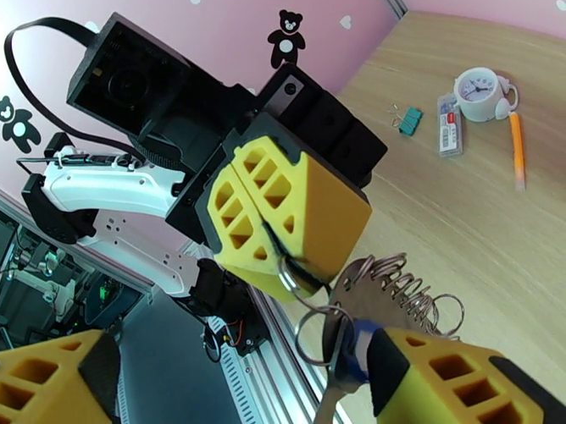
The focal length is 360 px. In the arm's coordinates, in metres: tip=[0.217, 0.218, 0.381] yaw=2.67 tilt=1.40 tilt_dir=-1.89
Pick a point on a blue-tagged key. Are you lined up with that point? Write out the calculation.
Blue-tagged key: at (346, 355)
Going straight down, the gripper lands at: (463, 404)
Gap right in the picture ≈ 0.019 m, after correcting for the viewing angle (in raw pixels, the point is left of the landing spot)
Gap up in the picture ≈ -0.003 m
Picture right, in the arm's axes = (cos(yaw), sin(yaw)) = (cos(2.67), sin(2.67)) = (-0.891, 0.454)
Picture up, in the arm's axes = (-sin(yaw), cos(yaw)) = (-0.454, -0.891)
Move = gap right × picture right + gap up × picture up = 0.019 × (-0.891, 0.454) + (-0.003) × (-0.454, -0.891) = (-0.016, 0.011) m
Goal = tip + move = (0.217, 0.218) + (-0.016, 0.011) = (0.201, 0.229) m
Length of the move = √((-0.016)² + 0.011²) = 0.019 m
Lined up (within 0.02 m)? 0.019 < 0.02, so yes
